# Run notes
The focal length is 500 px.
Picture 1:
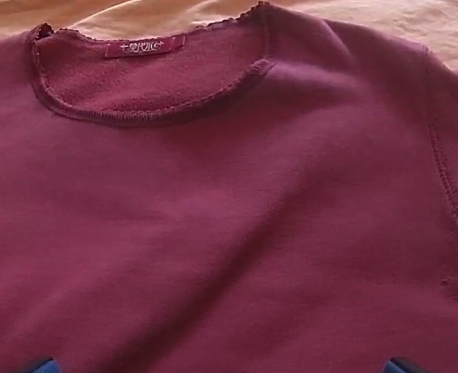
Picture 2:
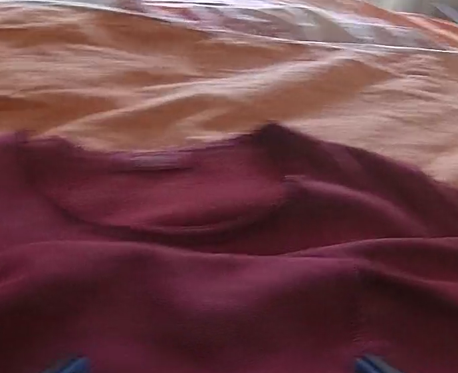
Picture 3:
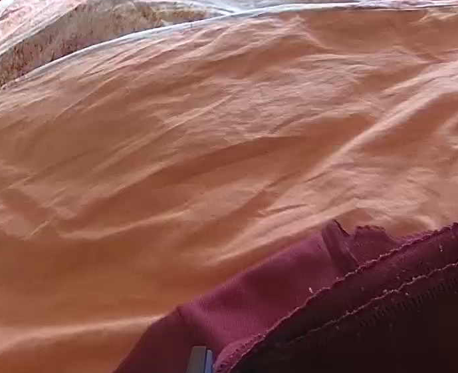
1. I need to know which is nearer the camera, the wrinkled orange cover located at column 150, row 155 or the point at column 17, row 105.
The wrinkled orange cover located at column 150, row 155.
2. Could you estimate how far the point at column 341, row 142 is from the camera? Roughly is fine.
36 cm.
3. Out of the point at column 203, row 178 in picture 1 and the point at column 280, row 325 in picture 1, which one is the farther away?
The point at column 203, row 178 in picture 1.
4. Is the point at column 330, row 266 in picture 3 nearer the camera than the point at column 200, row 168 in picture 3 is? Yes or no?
Yes.
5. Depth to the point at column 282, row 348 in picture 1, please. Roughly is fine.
21 cm.
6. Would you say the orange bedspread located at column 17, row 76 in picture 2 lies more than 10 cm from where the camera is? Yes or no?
Yes.
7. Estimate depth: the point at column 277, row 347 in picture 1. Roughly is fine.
21 cm.
